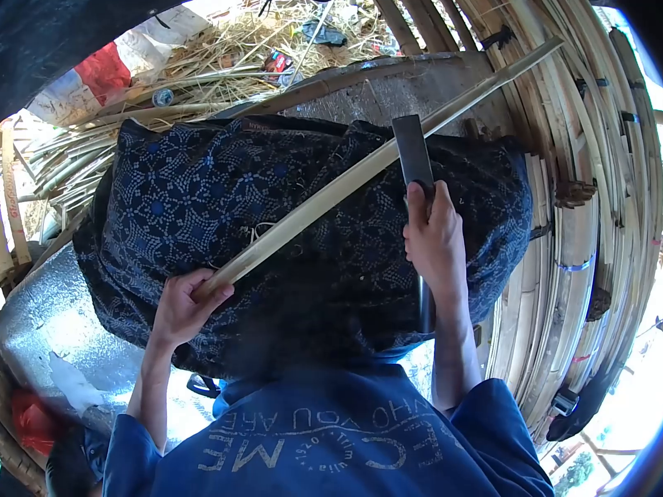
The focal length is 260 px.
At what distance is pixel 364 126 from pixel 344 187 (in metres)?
0.141

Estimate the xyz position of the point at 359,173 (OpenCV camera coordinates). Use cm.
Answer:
(3.4, -8.6, 28.6)

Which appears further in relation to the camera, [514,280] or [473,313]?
[514,280]

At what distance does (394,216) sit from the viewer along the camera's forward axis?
1.043 feet

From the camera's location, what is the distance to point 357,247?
0.337 metres

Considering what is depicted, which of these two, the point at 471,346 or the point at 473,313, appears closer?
the point at 471,346

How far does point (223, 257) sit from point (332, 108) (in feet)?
1.026

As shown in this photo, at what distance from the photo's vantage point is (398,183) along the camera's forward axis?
0.304 metres

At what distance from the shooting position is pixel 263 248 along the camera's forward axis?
11.62 inches

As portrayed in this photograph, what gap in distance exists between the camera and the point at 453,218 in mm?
256

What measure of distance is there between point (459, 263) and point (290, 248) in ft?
0.698

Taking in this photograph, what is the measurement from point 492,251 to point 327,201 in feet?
0.726

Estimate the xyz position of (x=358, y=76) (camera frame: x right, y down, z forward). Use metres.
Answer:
(0.058, -0.319, 0.395)

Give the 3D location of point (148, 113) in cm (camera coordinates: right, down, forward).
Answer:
(-57.8, -44.0, 57.6)

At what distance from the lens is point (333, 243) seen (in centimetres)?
33.0

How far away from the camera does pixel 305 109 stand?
15.65 inches

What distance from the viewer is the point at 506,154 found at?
308mm

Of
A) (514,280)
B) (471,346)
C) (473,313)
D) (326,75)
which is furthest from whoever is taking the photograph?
(514,280)

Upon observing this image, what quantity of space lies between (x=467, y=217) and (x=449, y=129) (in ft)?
0.911

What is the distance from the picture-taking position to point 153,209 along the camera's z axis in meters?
0.251

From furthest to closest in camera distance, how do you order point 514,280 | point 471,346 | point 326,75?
point 514,280
point 326,75
point 471,346

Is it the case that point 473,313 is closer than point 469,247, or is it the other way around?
point 469,247

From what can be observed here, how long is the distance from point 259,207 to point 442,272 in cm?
22.7
